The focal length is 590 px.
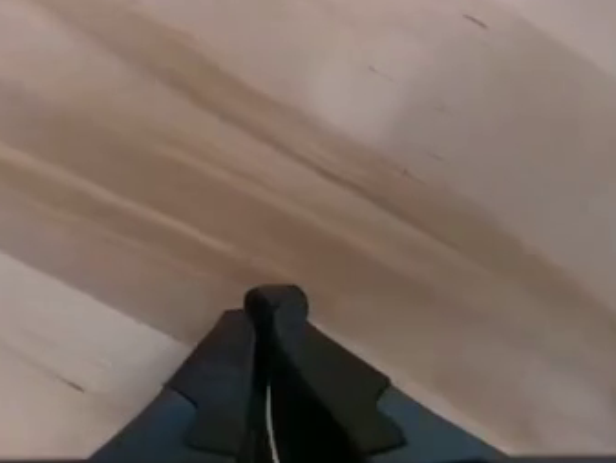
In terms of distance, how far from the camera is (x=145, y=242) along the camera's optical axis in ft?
0.378

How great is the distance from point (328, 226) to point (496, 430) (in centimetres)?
6.1

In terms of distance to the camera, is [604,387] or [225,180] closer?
[225,180]

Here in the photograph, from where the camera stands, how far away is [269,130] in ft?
0.375

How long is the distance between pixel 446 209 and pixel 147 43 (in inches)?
2.63

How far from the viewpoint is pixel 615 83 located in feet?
0.406

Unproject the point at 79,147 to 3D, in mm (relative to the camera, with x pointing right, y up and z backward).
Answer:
(-44, 16, -109)

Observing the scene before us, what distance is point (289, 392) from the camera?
87mm

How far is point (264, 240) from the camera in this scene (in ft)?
0.392

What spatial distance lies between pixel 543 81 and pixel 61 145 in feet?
0.305

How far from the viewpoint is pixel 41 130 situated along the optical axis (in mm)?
107

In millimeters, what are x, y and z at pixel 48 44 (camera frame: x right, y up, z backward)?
(-48, 35, -103)

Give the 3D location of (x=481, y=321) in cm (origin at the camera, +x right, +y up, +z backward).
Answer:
(3.5, -1.9, -13.2)

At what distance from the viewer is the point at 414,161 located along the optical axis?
0.396ft

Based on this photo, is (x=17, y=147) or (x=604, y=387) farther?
(x=604, y=387)

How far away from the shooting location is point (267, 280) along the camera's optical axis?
0.122 m

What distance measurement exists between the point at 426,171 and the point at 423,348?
0.038m

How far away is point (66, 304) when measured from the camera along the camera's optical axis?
0.379 feet

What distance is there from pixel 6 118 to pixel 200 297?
0.169 ft

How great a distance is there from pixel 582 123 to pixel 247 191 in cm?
6.6

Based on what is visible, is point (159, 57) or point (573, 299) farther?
point (573, 299)
